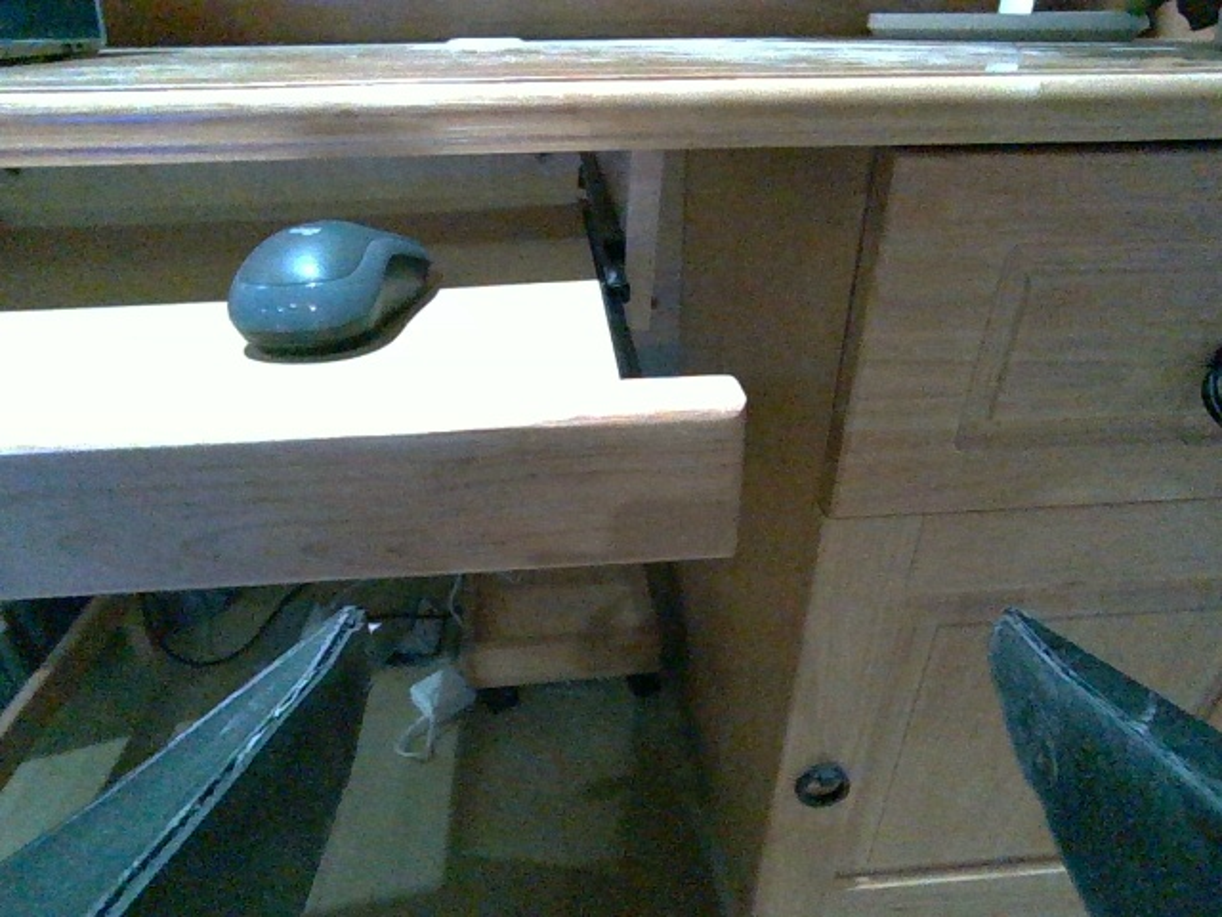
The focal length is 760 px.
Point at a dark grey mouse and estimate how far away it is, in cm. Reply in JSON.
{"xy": [319, 285], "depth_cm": 26.2}
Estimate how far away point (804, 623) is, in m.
0.48
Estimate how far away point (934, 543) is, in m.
0.45
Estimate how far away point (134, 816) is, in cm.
6.4
